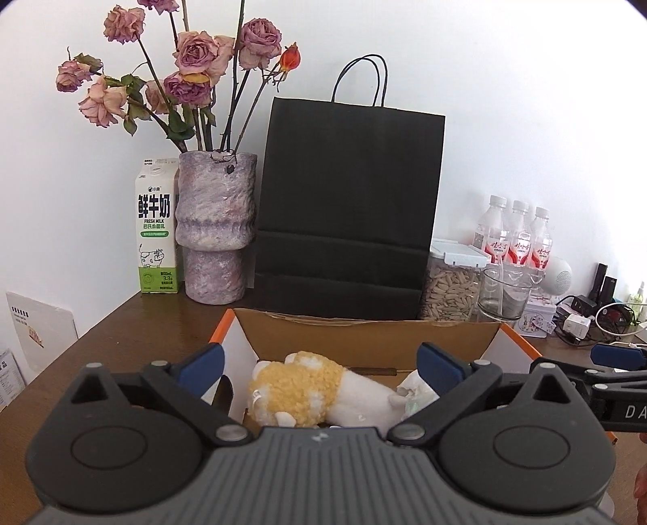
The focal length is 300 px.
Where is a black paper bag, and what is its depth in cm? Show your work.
Location: (349, 190)
Edge pixels: (260, 201), (433, 221)
Size in the image = sqrt((433 - 260)^2 + (221 - 201)^2) = 174 px
Actual size ≈ 25.2 cm
Depth = focal length * actual size / size in the image = 300 * 25.2 / 174 = 43.4 cm
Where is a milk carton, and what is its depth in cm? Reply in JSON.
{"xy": [156, 183], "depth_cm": 42.7}
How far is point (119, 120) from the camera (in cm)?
47.8
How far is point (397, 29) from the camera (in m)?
0.42
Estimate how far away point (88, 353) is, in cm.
29.0
